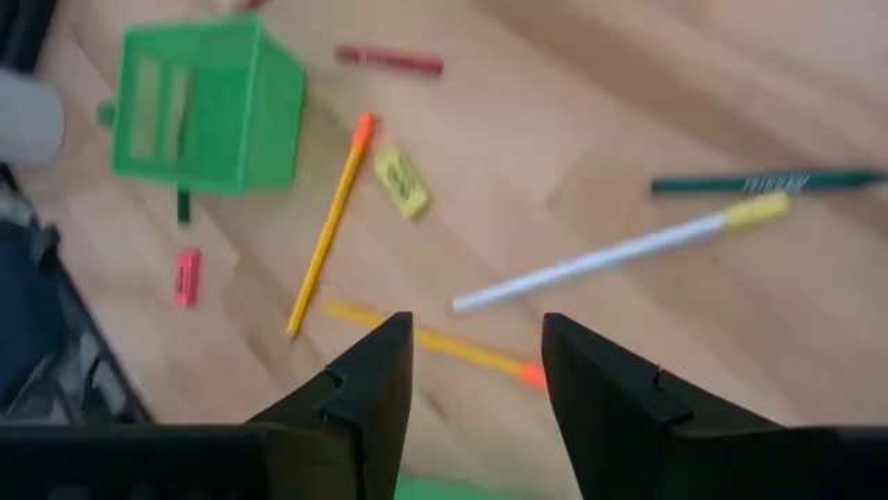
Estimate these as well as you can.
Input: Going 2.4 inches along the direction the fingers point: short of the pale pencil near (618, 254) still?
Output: yep
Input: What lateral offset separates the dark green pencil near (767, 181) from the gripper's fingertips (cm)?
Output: About 13.8 centimeters to the right.
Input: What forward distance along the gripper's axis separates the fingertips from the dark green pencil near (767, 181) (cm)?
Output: About 10.5 centimeters along the axis.
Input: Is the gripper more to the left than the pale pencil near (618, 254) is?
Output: yep
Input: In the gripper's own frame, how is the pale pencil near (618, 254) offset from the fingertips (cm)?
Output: The gripper should go 8.1 centimeters to the right, 2.6 centimeters down and 11.9 centimeters forward.
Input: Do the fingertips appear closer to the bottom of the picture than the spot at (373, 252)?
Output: Yep.
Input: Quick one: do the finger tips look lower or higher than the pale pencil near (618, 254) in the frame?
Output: In the frame, the finger tips appear lower than the pale pencil near (618, 254).
